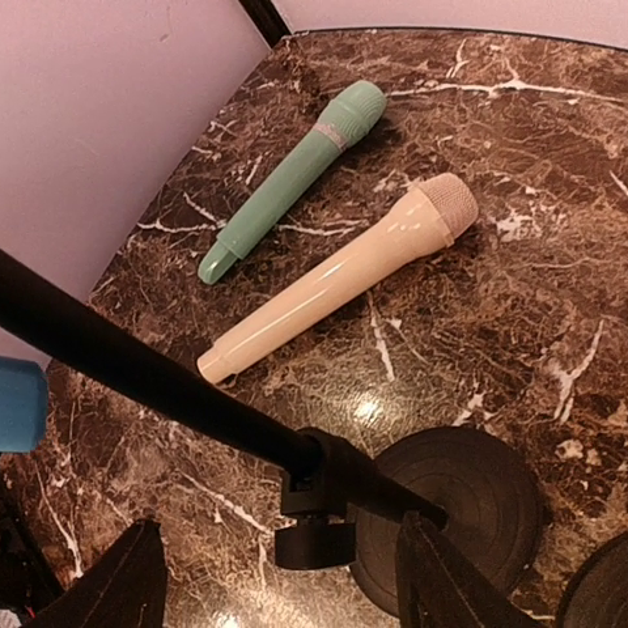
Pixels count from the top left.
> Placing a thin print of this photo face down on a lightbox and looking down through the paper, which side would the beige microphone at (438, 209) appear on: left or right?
left
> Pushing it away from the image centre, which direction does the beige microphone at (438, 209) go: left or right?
right
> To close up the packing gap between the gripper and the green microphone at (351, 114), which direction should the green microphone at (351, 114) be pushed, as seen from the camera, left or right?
left
